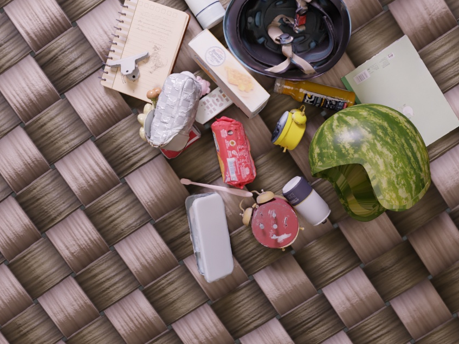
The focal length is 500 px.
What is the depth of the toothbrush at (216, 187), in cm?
119.8
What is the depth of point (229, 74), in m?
1.089
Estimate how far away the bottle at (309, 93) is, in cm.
115.8
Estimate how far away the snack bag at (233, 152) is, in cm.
117.3
